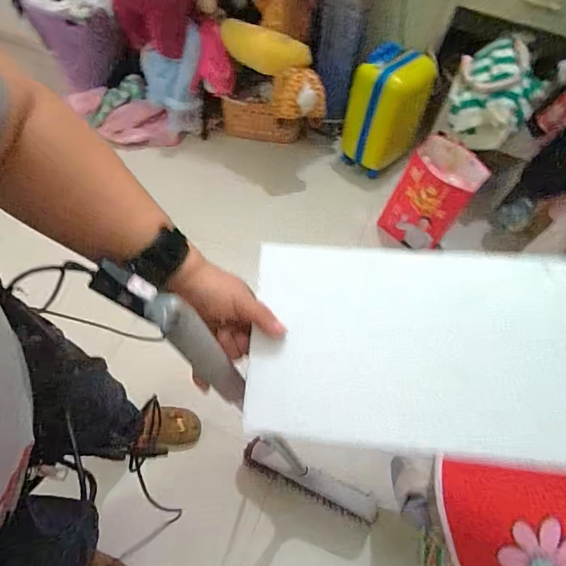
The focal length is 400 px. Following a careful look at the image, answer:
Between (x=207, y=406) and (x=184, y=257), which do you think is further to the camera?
(x=207, y=406)

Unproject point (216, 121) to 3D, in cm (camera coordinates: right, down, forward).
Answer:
(-29.0, -70.1, 172.5)

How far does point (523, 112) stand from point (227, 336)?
1402 millimetres

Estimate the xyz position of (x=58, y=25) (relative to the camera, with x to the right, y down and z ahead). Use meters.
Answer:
(-0.909, -1.042, 1.604)

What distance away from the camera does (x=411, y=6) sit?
1.440 meters

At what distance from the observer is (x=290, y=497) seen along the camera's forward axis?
1.132 m

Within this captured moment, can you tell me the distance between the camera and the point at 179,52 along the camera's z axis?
1523mm

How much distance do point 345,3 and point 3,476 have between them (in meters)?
1.552

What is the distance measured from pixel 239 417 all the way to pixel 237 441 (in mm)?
71

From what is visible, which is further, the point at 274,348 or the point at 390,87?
the point at 390,87

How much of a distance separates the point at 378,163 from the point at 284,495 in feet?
4.374

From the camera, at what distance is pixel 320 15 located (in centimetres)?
141.9

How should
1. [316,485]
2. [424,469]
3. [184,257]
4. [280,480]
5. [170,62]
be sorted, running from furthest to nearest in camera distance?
[170,62], [280,480], [316,485], [424,469], [184,257]

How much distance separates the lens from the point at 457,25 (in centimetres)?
147.1

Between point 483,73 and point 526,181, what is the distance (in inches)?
16.99

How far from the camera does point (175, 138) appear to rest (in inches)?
70.50

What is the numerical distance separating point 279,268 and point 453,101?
132.0 cm

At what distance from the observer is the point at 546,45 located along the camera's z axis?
132.6cm

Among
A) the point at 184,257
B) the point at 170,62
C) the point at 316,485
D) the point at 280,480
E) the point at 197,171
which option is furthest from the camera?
the point at 197,171

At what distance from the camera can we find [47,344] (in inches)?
14.97

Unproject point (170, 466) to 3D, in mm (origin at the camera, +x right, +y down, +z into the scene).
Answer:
(-335, 545, 1177)

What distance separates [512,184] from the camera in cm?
155.5

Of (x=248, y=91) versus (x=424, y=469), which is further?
(x=248, y=91)
